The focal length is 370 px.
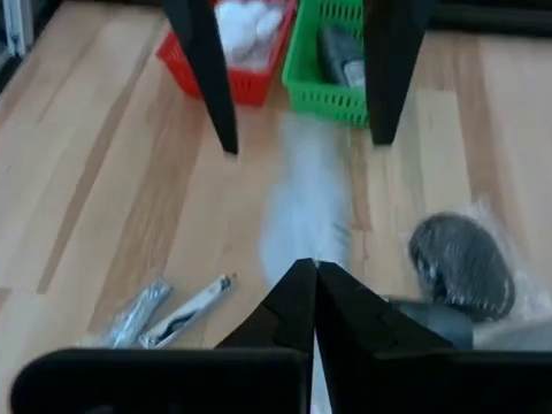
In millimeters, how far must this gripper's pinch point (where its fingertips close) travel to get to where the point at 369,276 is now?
211

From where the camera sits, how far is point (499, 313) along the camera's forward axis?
0.283 meters

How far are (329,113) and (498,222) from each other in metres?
0.184

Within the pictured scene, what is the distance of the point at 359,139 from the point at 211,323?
226mm

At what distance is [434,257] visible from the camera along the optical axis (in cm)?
30.3

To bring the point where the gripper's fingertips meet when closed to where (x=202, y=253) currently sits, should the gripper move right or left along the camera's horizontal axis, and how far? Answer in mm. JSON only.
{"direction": "left", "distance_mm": 74}

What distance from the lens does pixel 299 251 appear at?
317 mm

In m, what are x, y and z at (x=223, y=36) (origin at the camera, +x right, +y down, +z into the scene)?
(-0.053, -0.174, 0.379)

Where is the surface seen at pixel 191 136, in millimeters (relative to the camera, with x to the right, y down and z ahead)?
(-86, -72, 379)

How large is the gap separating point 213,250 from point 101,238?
9.8 centimetres

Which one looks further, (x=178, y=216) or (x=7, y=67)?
(x=7, y=67)

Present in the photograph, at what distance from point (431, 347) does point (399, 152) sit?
0.335 metres

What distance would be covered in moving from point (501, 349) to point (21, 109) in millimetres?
481

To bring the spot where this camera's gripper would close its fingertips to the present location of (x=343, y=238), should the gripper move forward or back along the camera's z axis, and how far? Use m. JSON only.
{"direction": "forward", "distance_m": 0.214}

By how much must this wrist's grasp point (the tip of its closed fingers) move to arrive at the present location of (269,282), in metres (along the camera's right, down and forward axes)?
(-0.017, 0.042, 0.195)

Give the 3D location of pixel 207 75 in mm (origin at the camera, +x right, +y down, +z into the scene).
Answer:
(-21, -41, 116)

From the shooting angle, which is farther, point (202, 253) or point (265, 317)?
point (202, 253)

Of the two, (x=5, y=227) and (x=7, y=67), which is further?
(x=7, y=67)

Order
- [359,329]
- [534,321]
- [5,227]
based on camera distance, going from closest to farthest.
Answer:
[359,329], [534,321], [5,227]

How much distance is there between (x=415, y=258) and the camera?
30.8 cm

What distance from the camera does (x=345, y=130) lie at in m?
0.382

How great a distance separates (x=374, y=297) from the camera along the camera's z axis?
79 mm

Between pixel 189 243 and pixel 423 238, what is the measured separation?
200mm

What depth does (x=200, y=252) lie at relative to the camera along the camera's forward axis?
1.042ft

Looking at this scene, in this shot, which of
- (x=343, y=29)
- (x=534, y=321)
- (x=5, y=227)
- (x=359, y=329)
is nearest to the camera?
(x=359, y=329)

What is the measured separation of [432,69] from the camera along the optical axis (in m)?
0.427

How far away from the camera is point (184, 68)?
1.187 feet
